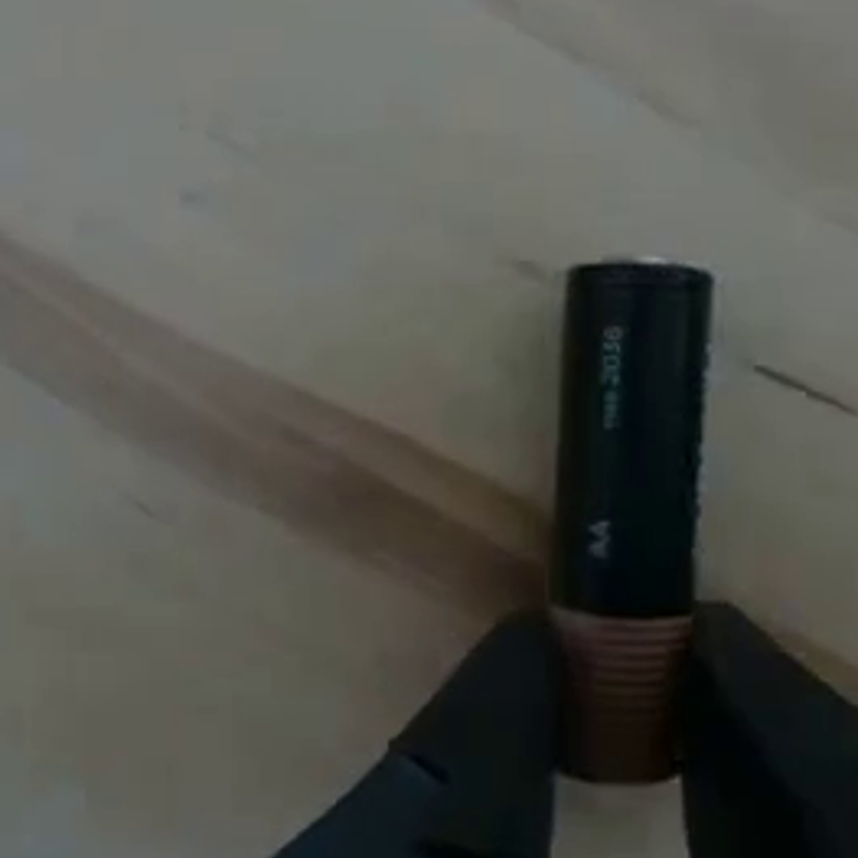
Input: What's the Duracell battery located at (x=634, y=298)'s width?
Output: 1.3 centimetres
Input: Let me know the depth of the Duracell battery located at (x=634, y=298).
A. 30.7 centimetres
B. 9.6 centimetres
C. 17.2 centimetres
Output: B
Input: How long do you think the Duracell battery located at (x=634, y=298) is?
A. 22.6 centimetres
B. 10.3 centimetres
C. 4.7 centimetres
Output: C
